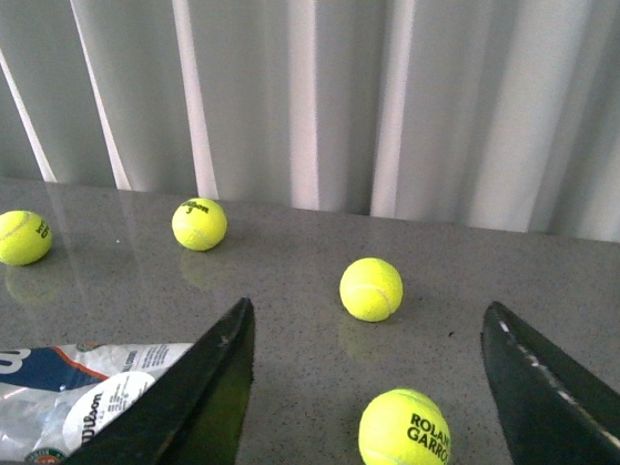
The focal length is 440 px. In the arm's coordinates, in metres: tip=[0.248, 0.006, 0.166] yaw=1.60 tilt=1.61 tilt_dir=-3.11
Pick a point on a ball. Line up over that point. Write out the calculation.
Ball: pixel (405, 435)
Going straight down, the gripper lands: below the image
Gap right in the image ≈ 0.042 m
Gap up in the image ≈ 0.116 m
Image right, in the arm's axes = (cos(yaw), sin(yaw)) = (cos(1.60), sin(1.60)) = (-0.029, 1.000)
Image up, in the arm's axes = (-sin(yaw), cos(yaw)) = (-1.000, -0.029)
Move = gap right × image right + gap up × image up = 0.042 × (-0.029, 1.000) + 0.116 × (-1.000, -0.029) = (-0.117, 0.039) m
Target = tip + move = (0.248, 0.006) + (-0.117, 0.039) = (0.131, 0.045) m
Length of the move = √((-0.117)² + 0.039²) = 0.123 m
Lined up to begin with (within 0.02 m)? 0.123 ≥ 0.02, so no
